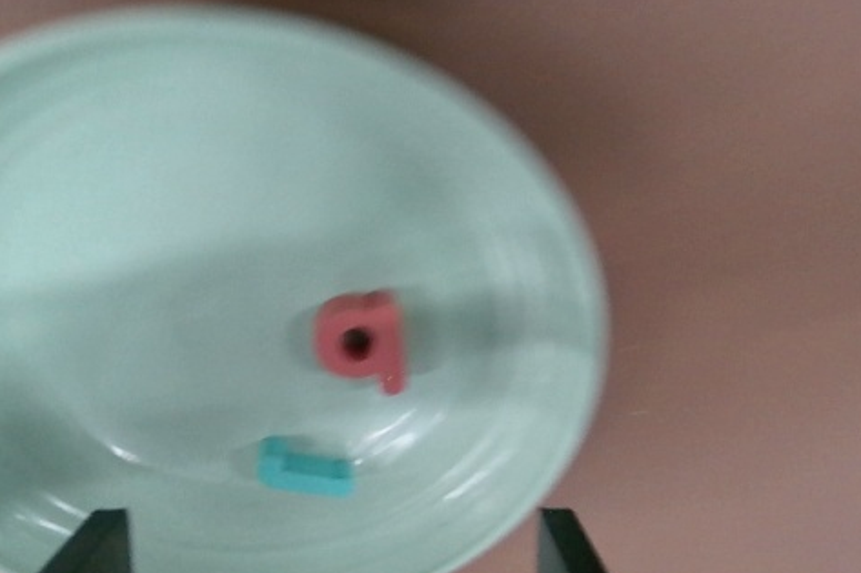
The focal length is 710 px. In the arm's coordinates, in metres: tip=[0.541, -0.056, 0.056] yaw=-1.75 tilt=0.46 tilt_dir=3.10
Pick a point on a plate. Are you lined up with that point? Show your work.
Plate: pixel (68, 233)
Spot straight below the gripper: (332, 384)
Error right in the image ≈ -0.063 m
Error up in the image ≈ 0.055 m
Image right, in the arm's axes = (cos(yaw), sin(yaw)) = (cos(-1.75), sin(-1.75)) = (-0.178, -0.984)
Image up, in the arm's axes = (-sin(yaw), cos(yaw)) = (0.984, -0.178)
Move = error right × image right + error up × image up = -0.063 × (-0.178, -0.984) + 0.055 × (0.984, -0.178) = (0.065, 0.052) m
Target = tip + move = (0.541, -0.056) + (0.065, 0.052) = (0.606, -0.004) m
Length of the move = √(0.065² + 0.052²) = 0.083 m
Lined up (within 0.02 m)? 0.083 ≥ 0.02, so no
